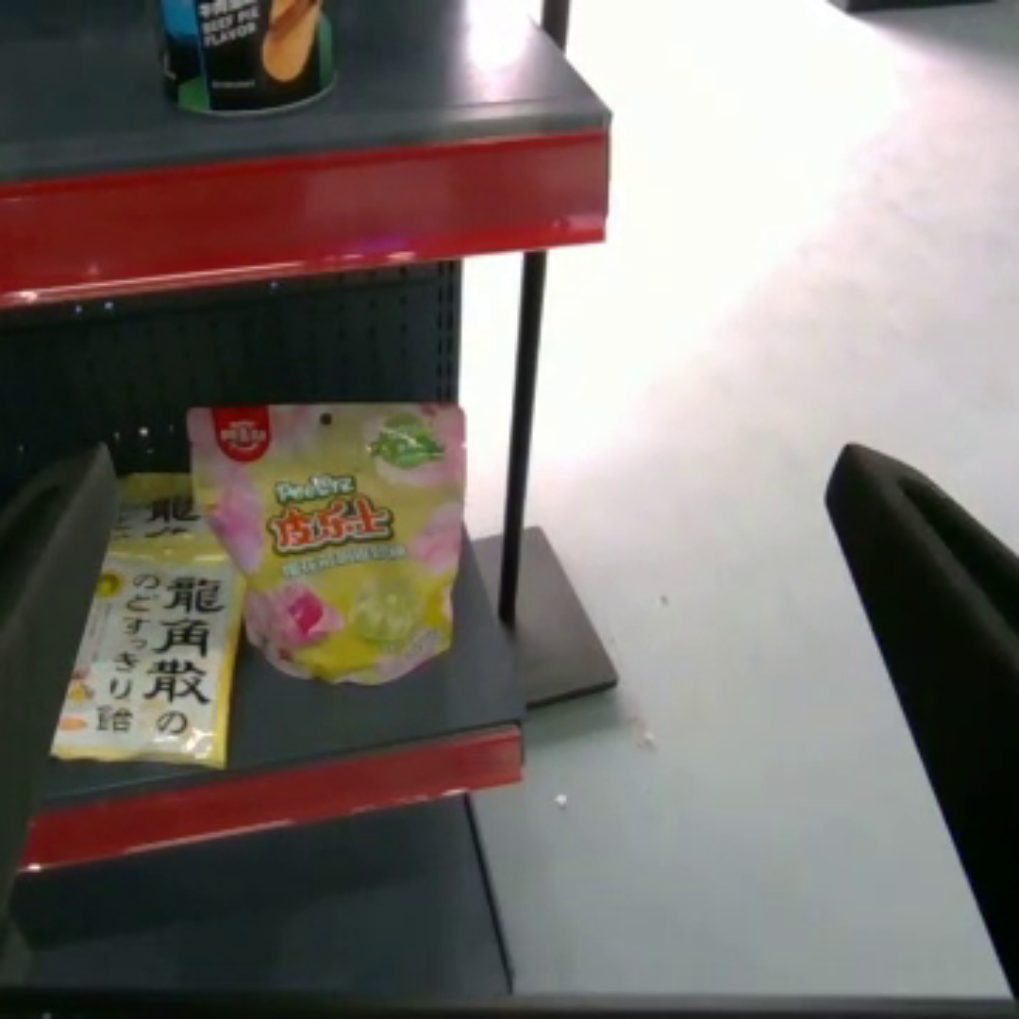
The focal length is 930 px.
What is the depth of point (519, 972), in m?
1.018
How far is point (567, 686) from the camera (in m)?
1.254
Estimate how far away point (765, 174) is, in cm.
227.1
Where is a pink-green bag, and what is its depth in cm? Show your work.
Position in the image: (338, 539)
Opposite edges: (222, 543), (462, 543)
Size in pixels = 462 − 222 = 240 px
Real size ≈ 15.5 cm
Depth = focal length × real size ÷ size in pixels = 930 × 15.5 ÷ 240 = 60.1 cm
